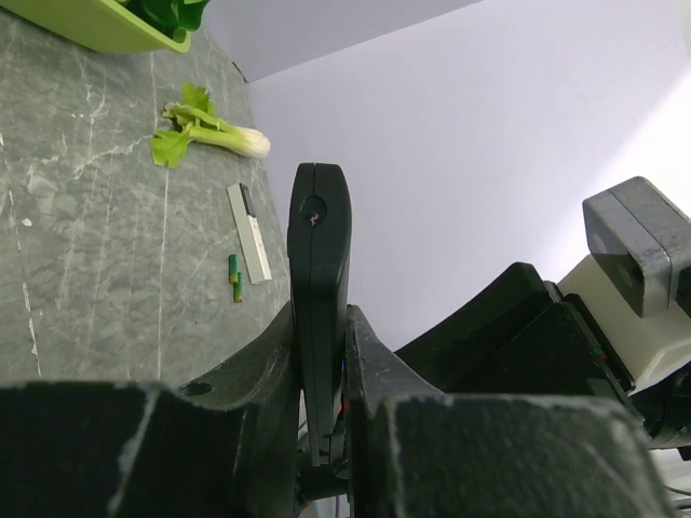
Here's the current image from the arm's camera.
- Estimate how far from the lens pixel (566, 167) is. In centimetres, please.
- roughly 82.2 cm
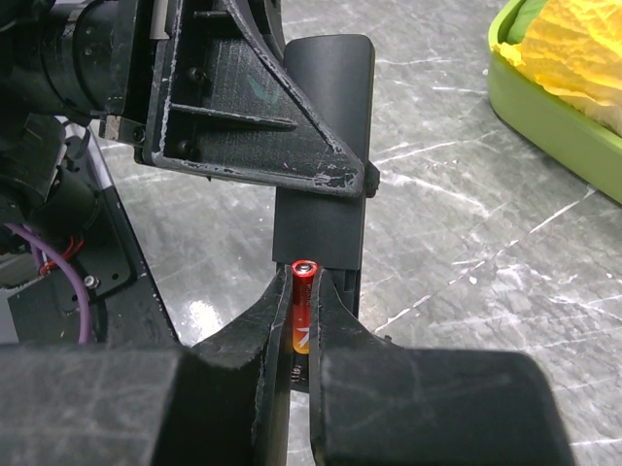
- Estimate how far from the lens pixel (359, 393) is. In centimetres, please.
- roughly 3.1 cm
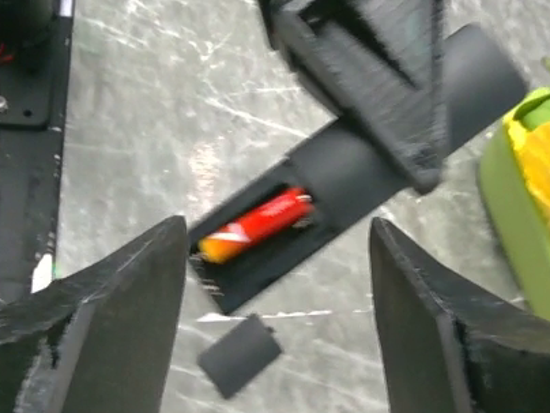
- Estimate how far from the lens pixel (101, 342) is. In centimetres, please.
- roughly 8.9 cm
